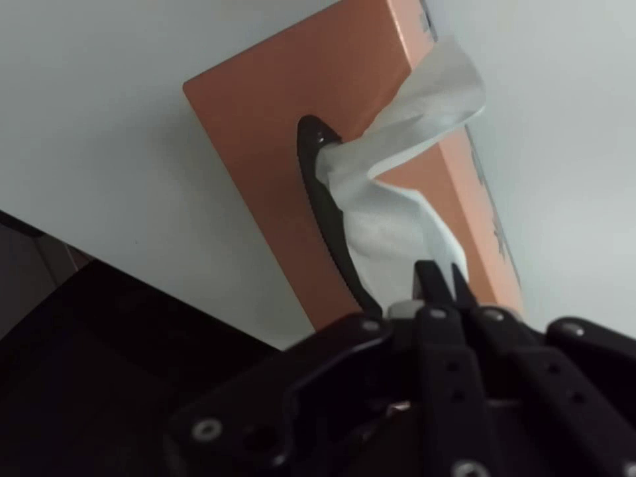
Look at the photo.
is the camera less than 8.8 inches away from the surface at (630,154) No
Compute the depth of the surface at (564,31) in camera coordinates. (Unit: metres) About 0.295 metres.
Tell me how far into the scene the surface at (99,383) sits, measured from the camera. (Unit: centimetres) About 63.4 centimetres from the camera.
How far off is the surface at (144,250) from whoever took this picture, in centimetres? 49.0 centimetres from the camera.
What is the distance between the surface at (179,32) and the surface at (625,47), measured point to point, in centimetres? 30.6 centimetres
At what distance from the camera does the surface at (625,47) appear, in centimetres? Around 28.9 centimetres.
